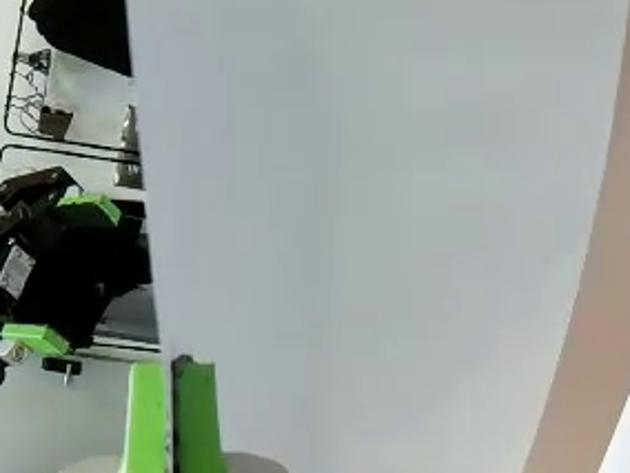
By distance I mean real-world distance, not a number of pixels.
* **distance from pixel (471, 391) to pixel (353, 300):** 49 mm
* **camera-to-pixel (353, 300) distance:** 177 mm
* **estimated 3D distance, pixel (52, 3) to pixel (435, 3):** 4114 mm
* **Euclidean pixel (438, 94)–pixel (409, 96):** 7 mm
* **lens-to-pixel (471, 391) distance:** 203 mm
